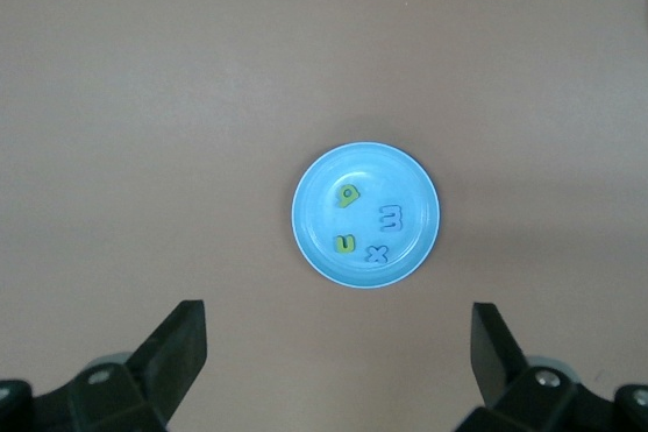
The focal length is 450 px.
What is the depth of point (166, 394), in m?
0.123
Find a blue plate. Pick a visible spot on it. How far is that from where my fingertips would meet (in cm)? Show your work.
Where the fingertips would meet: pixel (338, 328), depth ≈ 16.4 cm
Blue plate: pixel (367, 211), depth ≈ 62.9 cm
Ahead = object depth − fingertip depth = 62.9 − 16.4 = 46.5 cm
Right of the fingertips ≈ 1.1 cm
Down from the fingertips ≈ 1.2 cm
Distance = √(ahead² + right² + down²) = √(46.5² + 1.1² + 1.2²) = 46.5 cm
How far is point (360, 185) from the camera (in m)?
0.628
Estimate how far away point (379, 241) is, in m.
0.630
